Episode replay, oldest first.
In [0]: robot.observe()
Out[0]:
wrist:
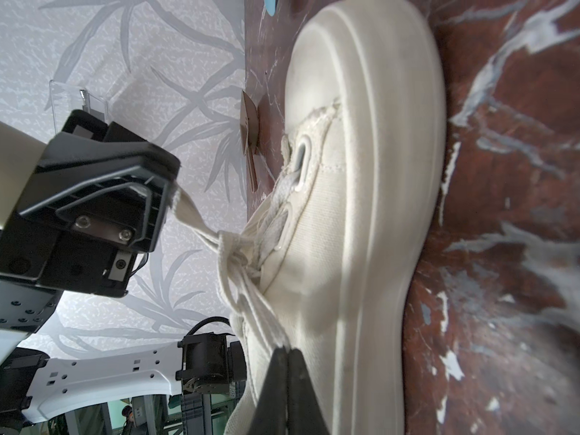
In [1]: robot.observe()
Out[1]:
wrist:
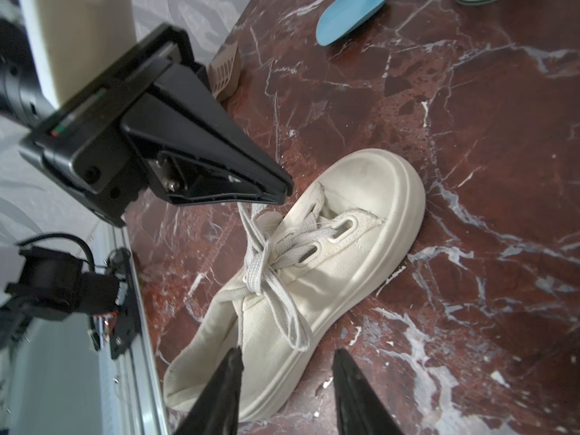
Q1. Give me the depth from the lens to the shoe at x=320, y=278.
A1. 174 millimeters

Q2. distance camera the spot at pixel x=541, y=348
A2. 144 millimeters

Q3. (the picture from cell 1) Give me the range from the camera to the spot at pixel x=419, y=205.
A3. 185 millimeters

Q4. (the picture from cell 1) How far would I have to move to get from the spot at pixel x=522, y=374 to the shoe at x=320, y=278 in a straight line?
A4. 125 millimeters

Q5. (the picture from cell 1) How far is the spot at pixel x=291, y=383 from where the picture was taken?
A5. 199 millimeters

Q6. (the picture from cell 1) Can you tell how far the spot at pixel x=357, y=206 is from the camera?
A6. 179 millimeters

